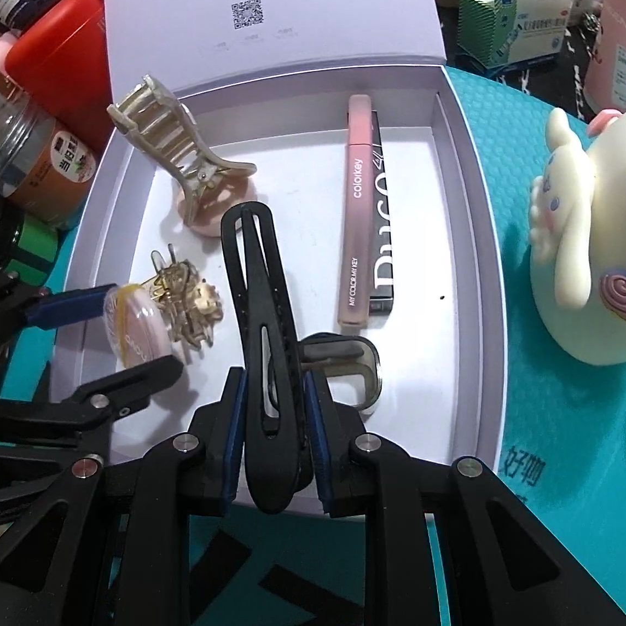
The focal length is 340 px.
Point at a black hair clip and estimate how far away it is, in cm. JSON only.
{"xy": [278, 469], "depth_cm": 10.1}
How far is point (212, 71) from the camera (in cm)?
17.6
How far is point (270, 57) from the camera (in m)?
0.164
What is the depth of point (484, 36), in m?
0.169
